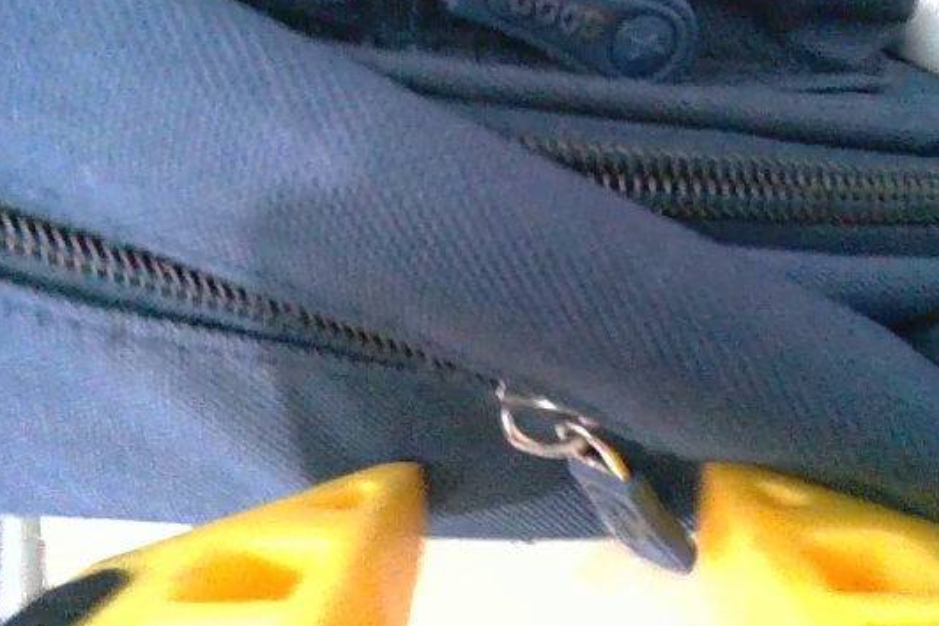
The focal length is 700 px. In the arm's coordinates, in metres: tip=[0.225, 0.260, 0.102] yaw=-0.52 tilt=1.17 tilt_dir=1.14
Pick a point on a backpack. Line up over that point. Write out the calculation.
Backpack: pixel (414, 232)
Where the gripper would land: (563, 498)
Offset right in the picture ≈ -0.003 m
Offset up in the picture ≈ 0.007 m
Picture right, in the arm's axes = (cos(yaw), sin(yaw)) = (cos(-0.52), sin(-0.52)) = (0.868, -0.497)
Picture up, in the arm's axes = (-sin(yaw), cos(yaw)) = (0.497, 0.868)
Move = offset right × picture right + offset up × picture up = -0.003 × (0.868, -0.497) + 0.007 × (0.497, 0.868) = (0.001, 0.008) m
New position = tip + move = (0.225, 0.260) + (0.001, 0.008) = (0.226, 0.268) m
Distance to move = √(0.001² + 0.008²) = 0.008 m
Lined up before the move (within 0.02 m)? 0.008 < 0.02, so yes
